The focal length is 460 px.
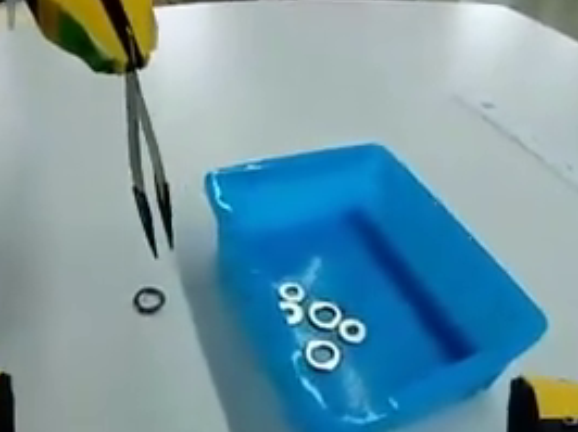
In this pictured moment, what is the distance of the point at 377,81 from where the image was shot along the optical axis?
0.522 metres

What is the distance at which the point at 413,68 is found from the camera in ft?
1.869

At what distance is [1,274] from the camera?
0.813ft

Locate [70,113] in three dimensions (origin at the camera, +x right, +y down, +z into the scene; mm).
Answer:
(-216, -99, 411)

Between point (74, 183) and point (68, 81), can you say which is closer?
point (74, 183)

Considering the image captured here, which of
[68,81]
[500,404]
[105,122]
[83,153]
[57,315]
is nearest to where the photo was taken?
[500,404]

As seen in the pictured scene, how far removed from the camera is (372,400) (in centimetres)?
21.2

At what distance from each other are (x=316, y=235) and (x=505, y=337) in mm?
140

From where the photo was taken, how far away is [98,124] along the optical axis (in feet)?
1.301

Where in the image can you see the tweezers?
(148, 157)

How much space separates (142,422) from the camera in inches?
7.59

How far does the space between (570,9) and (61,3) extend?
11.501ft

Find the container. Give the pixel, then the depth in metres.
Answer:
[403,409], 0.158 metres

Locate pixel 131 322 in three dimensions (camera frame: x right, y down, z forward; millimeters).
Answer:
(-85, 59, 237)

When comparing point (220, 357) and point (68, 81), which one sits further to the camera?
point (68, 81)

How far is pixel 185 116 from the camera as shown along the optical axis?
0.421m

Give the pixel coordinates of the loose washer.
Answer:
(148, 300)

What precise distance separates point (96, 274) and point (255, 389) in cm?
12.0

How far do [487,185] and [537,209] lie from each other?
0.161 feet

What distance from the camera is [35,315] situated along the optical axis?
0.754 feet
